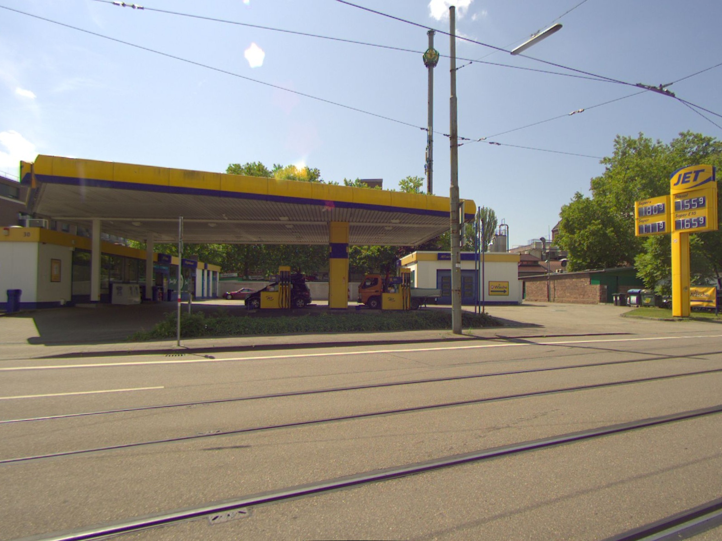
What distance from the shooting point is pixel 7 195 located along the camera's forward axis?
67.3 meters

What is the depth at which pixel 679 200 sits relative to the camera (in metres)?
24.0

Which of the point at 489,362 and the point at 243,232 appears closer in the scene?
the point at 489,362

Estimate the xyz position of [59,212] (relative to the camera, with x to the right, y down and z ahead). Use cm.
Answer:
(-1556, -288, 2281)

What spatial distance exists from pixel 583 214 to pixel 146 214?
42.6 metres

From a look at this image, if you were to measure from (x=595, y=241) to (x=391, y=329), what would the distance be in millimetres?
38817

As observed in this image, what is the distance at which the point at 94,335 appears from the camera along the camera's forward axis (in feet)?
43.8

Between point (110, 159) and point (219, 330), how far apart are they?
7.11 meters

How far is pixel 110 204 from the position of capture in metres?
20.5

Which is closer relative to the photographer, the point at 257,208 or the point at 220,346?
the point at 220,346

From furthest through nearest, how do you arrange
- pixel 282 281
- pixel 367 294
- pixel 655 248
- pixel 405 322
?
pixel 655 248 > pixel 367 294 > pixel 282 281 > pixel 405 322

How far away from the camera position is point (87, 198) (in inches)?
756

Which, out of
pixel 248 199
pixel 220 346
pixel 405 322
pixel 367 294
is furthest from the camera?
pixel 367 294

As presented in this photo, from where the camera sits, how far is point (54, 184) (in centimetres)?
1646

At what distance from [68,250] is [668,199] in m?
32.2

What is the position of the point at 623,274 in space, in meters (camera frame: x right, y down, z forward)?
(26.79, 0.43, 45.58)

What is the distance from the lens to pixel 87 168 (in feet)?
49.8

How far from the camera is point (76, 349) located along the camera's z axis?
10483 millimetres

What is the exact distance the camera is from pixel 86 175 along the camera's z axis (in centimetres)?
1523

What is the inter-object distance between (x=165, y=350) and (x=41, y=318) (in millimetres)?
8890

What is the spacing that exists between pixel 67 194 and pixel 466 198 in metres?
17.5

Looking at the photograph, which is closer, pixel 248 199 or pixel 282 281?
pixel 248 199

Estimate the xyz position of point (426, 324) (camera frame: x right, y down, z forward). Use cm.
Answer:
(252, 203, 1717)
